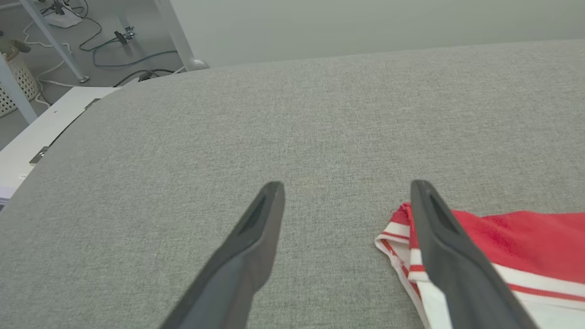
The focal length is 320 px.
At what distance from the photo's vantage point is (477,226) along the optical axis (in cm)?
18.2

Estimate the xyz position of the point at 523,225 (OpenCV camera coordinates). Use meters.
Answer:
(0.140, 0.037, 0.176)

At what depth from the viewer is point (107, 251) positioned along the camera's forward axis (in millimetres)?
243

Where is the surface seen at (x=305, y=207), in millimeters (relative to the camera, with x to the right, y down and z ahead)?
(10, 30, 229)

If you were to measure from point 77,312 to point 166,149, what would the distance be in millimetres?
144

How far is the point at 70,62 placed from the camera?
1232 millimetres

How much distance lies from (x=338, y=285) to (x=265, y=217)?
12.0 cm

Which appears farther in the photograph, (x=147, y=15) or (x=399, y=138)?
(x=147, y=15)

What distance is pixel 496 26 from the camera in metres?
0.527

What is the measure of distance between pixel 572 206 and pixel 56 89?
1523mm

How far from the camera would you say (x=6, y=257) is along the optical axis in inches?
10.51

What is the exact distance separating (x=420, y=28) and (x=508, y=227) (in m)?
0.485

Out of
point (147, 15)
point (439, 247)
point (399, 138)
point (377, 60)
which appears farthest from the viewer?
point (147, 15)

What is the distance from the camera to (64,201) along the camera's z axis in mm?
294

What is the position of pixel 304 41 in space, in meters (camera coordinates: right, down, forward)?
(0.025, -0.236, 0.615)

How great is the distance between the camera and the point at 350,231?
0.209 m

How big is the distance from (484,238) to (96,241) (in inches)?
10.53

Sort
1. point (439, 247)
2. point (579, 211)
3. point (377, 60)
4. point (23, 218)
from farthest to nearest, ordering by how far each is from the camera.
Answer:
point (377, 60) > point (23, 218) > point (579, 211) > point (439, 247)

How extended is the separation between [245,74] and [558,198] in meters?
0.331

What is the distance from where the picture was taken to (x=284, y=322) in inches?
7.18

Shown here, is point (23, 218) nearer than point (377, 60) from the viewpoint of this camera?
Yes

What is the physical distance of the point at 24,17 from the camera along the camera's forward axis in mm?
1935

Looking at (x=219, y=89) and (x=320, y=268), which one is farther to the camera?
(x=219, y=89)
